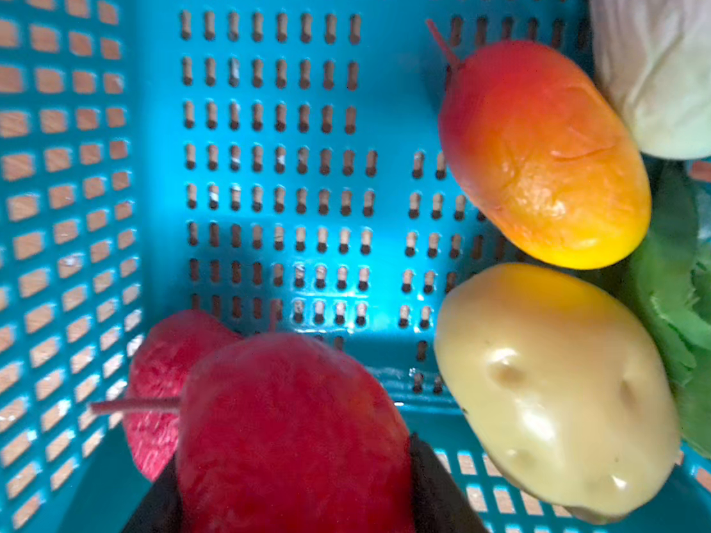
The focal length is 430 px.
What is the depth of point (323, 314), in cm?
18.9
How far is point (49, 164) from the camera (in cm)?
13.1
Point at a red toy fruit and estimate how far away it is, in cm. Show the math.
Location: (293, 457)
Edge pixels: (178, 475), (410, 475)
Size in pixels = 410 - 178 = 232 px
Actual size: about 4.4 cm
Distance from the camera = focal length * actual size / size in pixels = 430 * 4.4 / 232 = 8.2 cm
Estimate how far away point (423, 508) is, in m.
0.079
